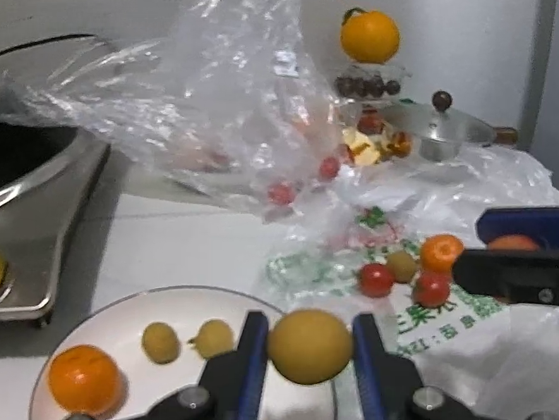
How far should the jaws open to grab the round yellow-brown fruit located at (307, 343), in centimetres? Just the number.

2.4

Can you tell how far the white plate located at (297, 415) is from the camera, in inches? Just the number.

7.9

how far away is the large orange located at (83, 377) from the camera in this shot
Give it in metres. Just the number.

0.175

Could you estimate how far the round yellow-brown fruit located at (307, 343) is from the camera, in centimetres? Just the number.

10.8

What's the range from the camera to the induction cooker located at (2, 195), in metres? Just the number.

0.251

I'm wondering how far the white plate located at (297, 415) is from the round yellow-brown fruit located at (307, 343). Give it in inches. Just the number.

4.6

